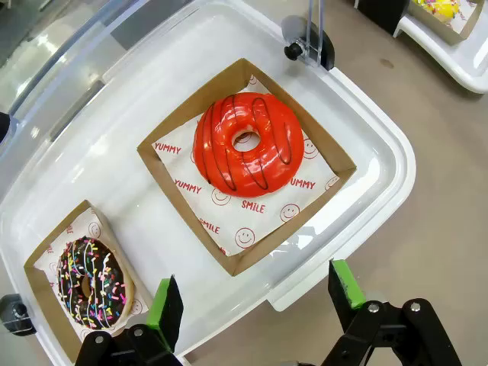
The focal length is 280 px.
Taking horizontal pixel position as a number rising toward the right, does the red-glazed donut at pixel (253, 173) score lower than the sprinkled chocolate donut at pixel (94, 282)?
no
Would pushing the red-glazed donut at pixel (253, 173) to the left, as seen from the camera, move it toward the sprinkled chocolate donut at pixel (94, 282)?
yes
